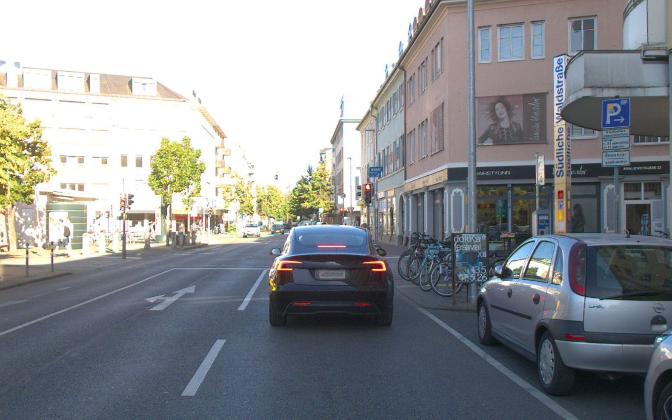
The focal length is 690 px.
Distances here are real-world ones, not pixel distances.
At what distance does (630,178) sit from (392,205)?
22659 mm

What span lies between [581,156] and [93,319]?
24.1 m

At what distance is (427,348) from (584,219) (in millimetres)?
23785

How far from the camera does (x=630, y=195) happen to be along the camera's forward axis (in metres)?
29.7

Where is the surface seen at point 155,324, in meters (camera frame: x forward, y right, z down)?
(10.17, -2.69, 1.63)

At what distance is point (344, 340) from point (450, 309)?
12.7 ft

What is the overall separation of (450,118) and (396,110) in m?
16.4

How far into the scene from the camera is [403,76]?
45.4 meters

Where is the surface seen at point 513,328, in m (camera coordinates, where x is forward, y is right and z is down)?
(7.37, 1.90, 1.21)

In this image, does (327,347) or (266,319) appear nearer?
(327,347)

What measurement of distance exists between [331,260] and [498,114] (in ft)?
76.1

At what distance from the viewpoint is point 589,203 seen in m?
30.0

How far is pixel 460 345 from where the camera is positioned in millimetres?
8620

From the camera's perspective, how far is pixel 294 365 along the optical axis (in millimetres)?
7357

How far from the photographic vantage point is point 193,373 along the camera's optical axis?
6921 mm

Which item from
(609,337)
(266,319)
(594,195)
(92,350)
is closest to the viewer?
(609,337)

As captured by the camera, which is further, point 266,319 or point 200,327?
point 266,319

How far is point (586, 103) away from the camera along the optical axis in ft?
45.7

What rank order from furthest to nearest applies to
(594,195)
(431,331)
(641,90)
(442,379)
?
(594,195), (641,90), (431,331), (442,379)

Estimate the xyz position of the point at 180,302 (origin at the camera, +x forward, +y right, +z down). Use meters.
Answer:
(12.97, -2.96, 1.67)

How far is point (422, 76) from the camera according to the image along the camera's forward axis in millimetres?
38637

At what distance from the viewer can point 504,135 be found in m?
30.8
